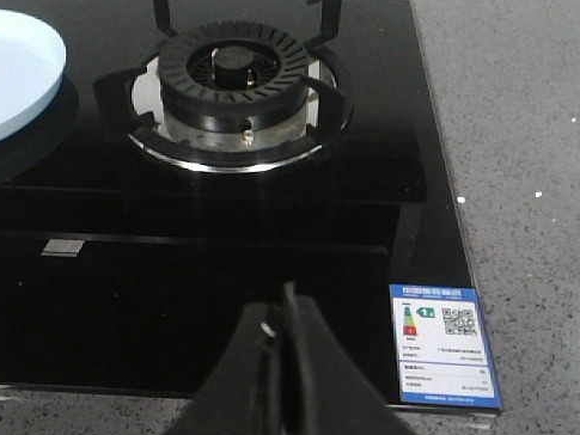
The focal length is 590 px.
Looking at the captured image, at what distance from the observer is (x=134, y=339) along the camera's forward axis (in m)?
0.301

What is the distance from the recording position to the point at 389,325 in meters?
0.309

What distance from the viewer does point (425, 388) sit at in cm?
28.7

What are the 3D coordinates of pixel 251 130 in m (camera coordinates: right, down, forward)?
(-0.026, -0.059, 0.397)

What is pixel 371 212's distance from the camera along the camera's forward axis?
36.3 cm

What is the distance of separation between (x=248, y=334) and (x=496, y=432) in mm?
223

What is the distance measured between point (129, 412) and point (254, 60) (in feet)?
0.844

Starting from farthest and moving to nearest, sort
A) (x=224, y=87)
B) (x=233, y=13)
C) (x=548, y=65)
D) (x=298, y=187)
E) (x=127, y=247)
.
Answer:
(x=233, y=13) > (x=548, y=65) > (x=224, y=87) > (x=298, y=187) > (x=127, y=247)

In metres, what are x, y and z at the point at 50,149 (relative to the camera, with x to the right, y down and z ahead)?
(-0.163, -0.046, 0.395)

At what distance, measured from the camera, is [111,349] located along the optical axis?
0.974ft

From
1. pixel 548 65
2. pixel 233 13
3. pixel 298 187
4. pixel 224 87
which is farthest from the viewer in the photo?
pixel 233 13

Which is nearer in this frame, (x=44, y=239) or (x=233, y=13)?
(x=44, y=239)

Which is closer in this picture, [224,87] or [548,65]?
[224,87]

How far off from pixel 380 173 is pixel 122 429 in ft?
0.709

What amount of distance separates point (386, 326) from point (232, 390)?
0.773 feet

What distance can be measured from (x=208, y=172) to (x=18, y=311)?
0.458 feet

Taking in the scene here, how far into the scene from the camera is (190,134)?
1.297 feet

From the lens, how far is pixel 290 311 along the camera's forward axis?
109 millimetres

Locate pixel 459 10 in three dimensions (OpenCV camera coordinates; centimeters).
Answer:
(15.8, -19.3, 54.7)

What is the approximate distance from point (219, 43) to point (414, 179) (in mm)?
179

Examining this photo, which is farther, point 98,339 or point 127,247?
point 127,247

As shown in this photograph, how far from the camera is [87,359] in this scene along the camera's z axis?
0.962 feet

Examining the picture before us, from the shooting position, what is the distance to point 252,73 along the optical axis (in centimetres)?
41.6
